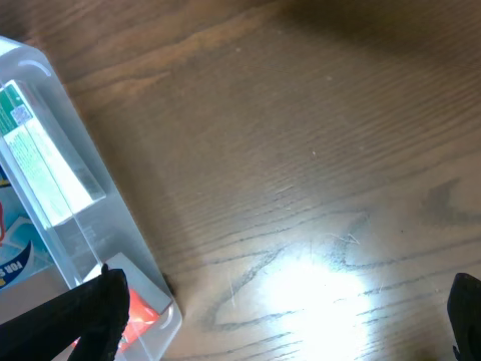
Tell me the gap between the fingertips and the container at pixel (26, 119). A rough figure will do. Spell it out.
two hundred ninety-one millimetres

